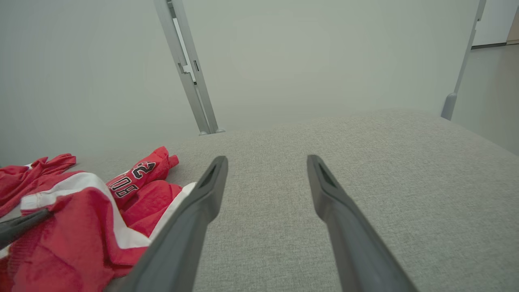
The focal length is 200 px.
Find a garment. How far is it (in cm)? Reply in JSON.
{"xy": [83, 248], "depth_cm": 17.7}
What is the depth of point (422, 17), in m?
0.61
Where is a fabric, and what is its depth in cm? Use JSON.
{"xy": [427, 177], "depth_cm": 24.3}
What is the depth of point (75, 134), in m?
0.78
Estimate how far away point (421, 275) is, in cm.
15.8
